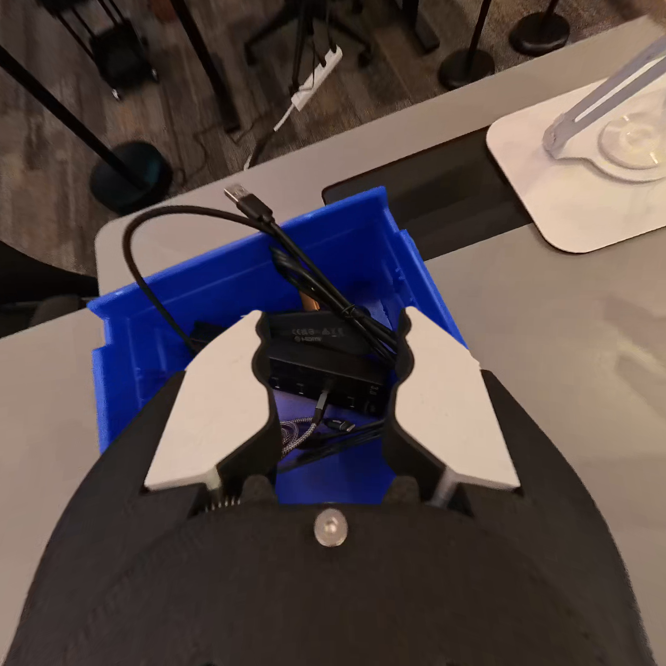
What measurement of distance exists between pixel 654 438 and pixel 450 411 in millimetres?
259

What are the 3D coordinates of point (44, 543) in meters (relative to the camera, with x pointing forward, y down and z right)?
(0.379, 0.285, -0.390)

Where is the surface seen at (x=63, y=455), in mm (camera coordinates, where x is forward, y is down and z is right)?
(403, 177, -389)

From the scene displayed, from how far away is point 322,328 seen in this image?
219mm

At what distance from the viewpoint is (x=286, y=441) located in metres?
0.21

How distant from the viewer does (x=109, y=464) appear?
63 millimetres

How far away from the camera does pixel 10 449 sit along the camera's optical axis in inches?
16.38

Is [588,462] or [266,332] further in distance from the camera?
[588,462]

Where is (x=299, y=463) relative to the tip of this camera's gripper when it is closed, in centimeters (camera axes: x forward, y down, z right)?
(7.9, 11.4, -2.7)

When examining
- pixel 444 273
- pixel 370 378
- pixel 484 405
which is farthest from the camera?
pixel 444 273

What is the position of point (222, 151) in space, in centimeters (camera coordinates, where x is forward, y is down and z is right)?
(138.0, -89.9, -54.6)

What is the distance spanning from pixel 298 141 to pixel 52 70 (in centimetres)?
174.9

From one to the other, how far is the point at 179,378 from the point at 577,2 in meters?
2.32

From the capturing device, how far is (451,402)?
78mm

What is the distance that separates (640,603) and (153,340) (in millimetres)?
398

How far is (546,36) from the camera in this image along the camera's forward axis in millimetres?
1240

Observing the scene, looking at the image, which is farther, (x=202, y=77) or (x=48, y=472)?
(x=202, y=77)

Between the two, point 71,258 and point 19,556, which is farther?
point 71,258

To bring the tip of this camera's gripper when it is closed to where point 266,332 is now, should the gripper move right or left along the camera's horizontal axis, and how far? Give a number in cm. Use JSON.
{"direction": "left", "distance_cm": 2.9}

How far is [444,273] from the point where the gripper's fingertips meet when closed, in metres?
0.17

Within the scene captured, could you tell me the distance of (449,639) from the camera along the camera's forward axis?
0.124ft

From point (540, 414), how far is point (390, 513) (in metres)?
0.24

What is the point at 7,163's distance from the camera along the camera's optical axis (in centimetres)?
157.0

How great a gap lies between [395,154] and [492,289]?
0.592ft

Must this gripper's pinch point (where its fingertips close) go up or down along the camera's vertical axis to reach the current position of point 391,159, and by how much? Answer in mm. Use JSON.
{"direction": "up", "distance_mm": 178}

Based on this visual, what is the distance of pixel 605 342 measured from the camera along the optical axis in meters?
0.23

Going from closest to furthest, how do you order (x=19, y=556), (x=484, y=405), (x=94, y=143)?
(x=484, y=405) < (x=19, y=556) < (x=94, y=143)
